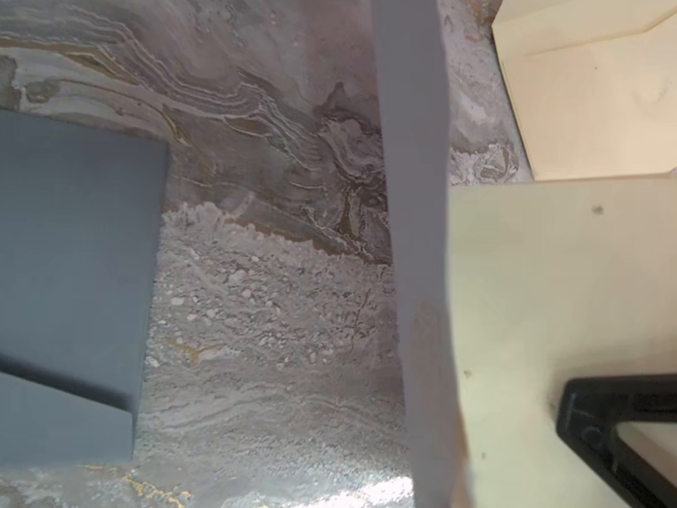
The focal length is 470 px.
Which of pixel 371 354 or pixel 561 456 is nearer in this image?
pixel 561 456

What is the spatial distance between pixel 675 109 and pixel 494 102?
0.141 m

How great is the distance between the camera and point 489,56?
0.231 metres

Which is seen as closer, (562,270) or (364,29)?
(562,270)

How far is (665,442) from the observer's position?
0.102 metres

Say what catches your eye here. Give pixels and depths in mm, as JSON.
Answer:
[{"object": "cream envelope", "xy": [630, 67], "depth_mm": 255}, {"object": "folded cream letter paper", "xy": [569, 324], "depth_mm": 117}]

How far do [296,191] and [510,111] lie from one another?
0.385 feet

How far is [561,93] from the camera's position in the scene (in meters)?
0.242

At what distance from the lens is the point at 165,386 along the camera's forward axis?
0.200 m

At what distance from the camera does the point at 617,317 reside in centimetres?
11.0

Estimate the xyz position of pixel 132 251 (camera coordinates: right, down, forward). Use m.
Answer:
(-0.070, 0.000, 0.194)

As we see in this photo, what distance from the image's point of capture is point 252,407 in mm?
209

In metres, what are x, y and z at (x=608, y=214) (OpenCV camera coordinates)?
(0.069, -0.010, 0.109)

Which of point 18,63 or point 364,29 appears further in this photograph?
point 364,29

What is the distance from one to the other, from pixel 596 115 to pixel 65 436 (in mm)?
281

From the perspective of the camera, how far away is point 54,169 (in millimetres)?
187

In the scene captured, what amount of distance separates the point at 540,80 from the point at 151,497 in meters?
0.250

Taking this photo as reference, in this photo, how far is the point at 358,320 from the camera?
0.219 metres
